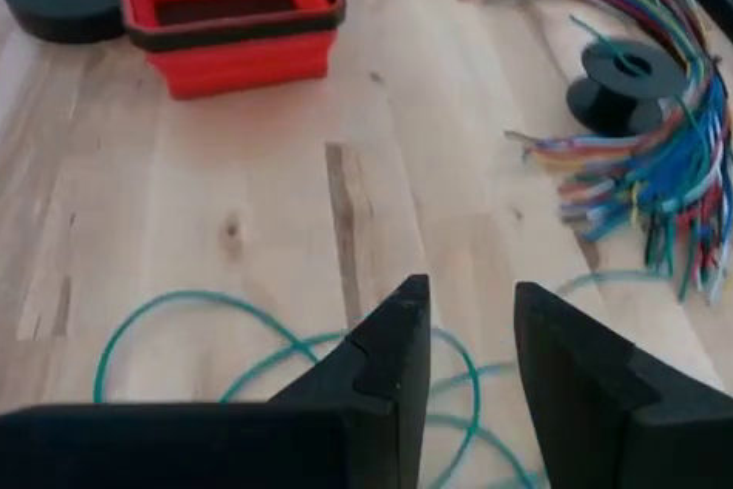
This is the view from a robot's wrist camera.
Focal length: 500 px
What's the lateral misalignment of the small black spool near x=613, y=97 relative to the jaws?
right: 11 cm
How much more forward travel do the fingers need to be level with the small black spool near x=613, y=97?
23 cm
